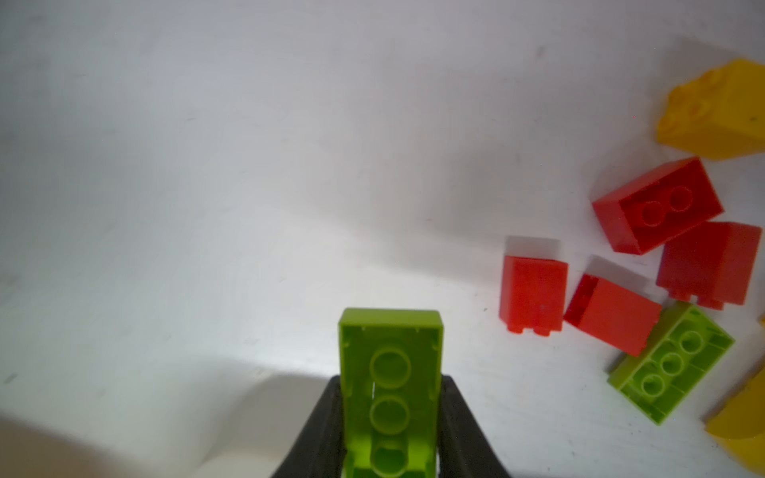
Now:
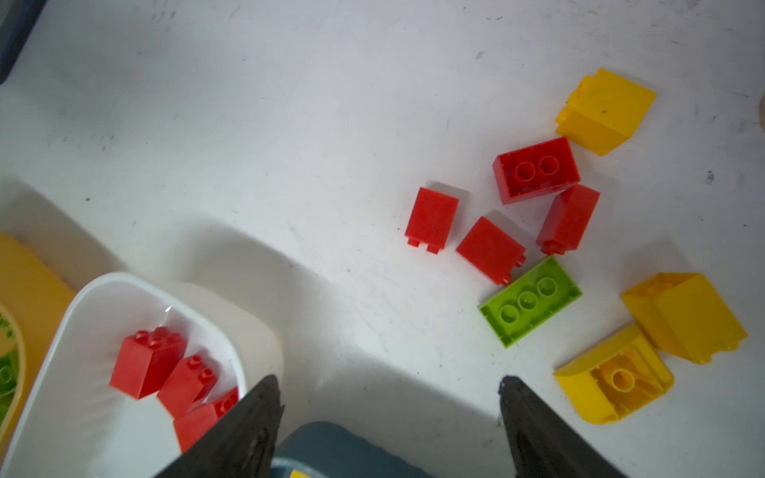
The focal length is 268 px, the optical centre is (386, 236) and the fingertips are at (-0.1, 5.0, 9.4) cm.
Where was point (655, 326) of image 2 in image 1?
out of view
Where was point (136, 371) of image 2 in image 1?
out of view
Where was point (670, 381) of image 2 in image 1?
out of view
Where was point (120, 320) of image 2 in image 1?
out of view
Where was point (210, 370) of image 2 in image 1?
out of view
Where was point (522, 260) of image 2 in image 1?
[658, 318]
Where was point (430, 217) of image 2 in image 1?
[534, 294]
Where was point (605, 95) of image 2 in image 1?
[753, 96]
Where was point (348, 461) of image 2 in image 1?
out of view
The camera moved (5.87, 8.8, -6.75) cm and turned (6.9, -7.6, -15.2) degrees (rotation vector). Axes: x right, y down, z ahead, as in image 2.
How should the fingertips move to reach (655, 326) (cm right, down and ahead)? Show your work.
Same point in image 1: out of view, so can't triangulate
Depth by eye ≈ 17.0 cm
Right of the camera ≈ 17.1 cm
Down from the camera ≈ 5.4 cm
From the fingertips = (right, down, depth) − fingertips = (17.1, 5.4, 17.0) − (-0.1, 5.0, 9.4) = (17.2, 0.4, 7.6) cm
Between the fingers? no
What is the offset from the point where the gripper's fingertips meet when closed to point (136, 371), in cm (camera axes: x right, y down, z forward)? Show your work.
Same point in image 1: out of view, so can't triangulate
Depth by eye ≈ 22.1 cm
Right of the camera ≈ -20.7 cm
Down from the camera ≈ 10.5 cm
From the fingertips = (right, down, depth) − fingertips = (-20.7, 10.5, 22.1) − (-0.1, 5.0, 9.4) = (-20.6, 5.5, 12.7) cm
Between the fingers? no
